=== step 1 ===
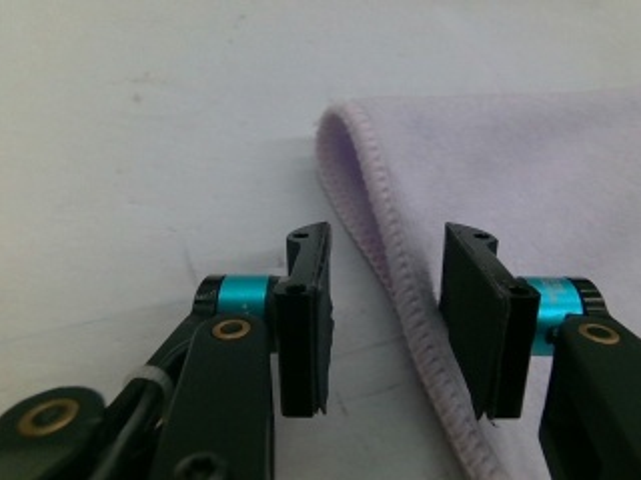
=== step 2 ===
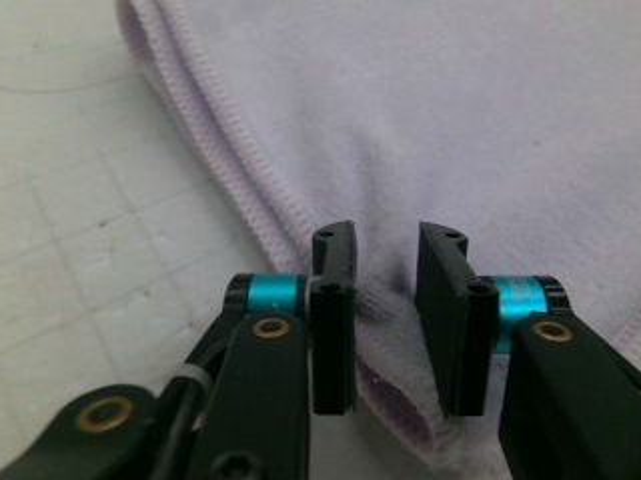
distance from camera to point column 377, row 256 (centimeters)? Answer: approximately 10.6 cm
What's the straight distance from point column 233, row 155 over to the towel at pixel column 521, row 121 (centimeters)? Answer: approximately 11.2 cm
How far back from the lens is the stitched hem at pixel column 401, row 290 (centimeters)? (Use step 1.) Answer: approximately 9.7 cm
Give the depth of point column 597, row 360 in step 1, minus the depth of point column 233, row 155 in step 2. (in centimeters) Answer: -5.5 cm
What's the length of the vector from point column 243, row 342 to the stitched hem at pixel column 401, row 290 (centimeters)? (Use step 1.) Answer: approximately 4.3 cm
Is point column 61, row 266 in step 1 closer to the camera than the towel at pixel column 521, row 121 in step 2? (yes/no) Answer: yes
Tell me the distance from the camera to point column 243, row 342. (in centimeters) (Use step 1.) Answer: approximately 6.7 cm
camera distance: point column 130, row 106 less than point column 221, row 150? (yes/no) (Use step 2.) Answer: no
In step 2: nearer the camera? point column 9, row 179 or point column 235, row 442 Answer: point column 235, row 442
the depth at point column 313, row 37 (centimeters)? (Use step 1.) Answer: approximately 17.7 cm
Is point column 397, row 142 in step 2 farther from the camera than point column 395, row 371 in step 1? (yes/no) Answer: yes
